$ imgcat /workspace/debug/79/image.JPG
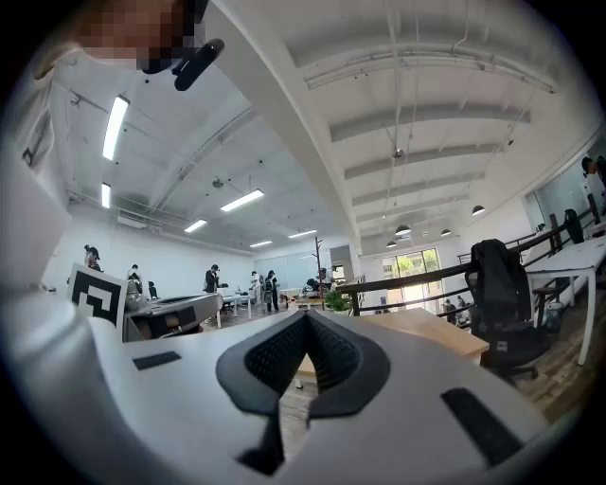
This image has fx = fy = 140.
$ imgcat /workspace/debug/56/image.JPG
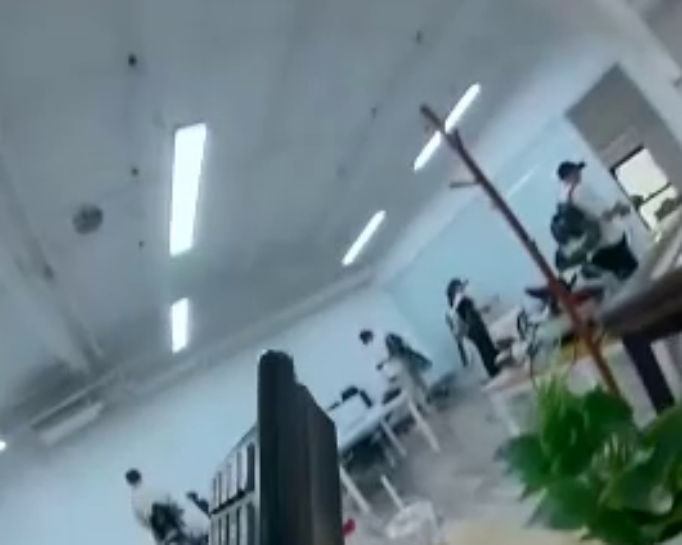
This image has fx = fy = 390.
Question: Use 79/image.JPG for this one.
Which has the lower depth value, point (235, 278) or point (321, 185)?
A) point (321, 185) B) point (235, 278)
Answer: A

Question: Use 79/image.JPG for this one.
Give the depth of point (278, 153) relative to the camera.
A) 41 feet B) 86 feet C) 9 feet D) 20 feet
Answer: C

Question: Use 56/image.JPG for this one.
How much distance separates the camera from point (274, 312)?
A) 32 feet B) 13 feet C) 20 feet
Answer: C

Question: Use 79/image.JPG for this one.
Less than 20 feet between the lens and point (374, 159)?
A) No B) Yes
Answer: B

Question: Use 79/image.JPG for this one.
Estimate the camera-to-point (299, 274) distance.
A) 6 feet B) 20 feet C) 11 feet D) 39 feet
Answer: B

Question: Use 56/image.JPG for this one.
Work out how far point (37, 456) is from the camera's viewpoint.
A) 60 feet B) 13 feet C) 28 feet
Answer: B

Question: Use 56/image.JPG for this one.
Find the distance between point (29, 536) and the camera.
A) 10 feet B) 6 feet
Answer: A

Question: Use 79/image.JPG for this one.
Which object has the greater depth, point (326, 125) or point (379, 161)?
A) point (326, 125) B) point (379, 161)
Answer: B

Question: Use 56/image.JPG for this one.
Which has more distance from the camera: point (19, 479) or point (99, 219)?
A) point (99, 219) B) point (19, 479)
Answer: B

